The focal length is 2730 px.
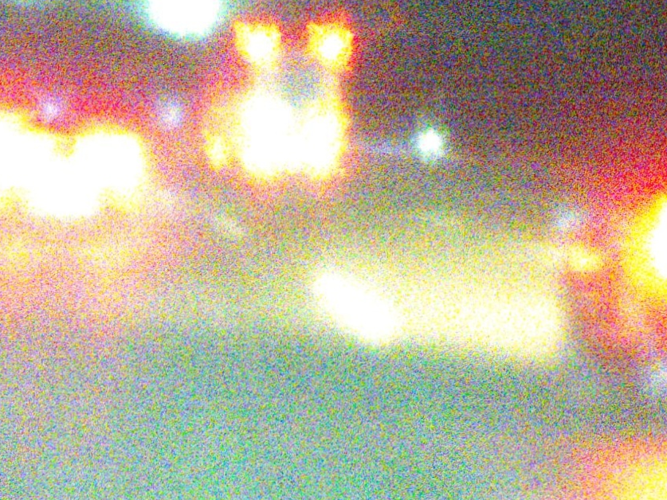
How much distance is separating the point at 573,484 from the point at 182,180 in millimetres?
24440

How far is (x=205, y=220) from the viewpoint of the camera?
35.7m

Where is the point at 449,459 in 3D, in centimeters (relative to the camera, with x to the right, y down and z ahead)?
(51, 93, 1226)

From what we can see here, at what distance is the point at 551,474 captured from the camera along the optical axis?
38.2ft

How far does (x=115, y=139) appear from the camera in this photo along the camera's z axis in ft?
116

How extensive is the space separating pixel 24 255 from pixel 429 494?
2470cm

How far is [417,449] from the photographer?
41.7 ft

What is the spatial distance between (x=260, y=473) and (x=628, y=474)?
64.5 inches

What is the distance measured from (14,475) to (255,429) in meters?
1.88

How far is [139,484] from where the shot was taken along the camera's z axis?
11299 millimetres

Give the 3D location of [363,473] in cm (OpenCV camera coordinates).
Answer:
(13, 96, 1188)

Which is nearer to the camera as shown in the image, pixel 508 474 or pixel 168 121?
pixel 508 474

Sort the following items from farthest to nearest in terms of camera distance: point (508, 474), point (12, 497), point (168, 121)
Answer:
point (168, 121) > point (508, 474) > point (12, 497)

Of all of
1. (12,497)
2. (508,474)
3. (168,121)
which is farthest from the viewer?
(168,121)

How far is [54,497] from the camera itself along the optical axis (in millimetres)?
10822

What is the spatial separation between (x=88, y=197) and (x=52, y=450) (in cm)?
2275

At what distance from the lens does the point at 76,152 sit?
3541 centimetres

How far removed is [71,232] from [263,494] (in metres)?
24.7

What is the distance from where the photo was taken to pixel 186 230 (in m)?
35.7

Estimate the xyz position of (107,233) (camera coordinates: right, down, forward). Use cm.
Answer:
(-295, -21, 3545)

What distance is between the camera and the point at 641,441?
13004 mm

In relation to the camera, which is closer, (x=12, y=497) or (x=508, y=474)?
(x=12, y=497)
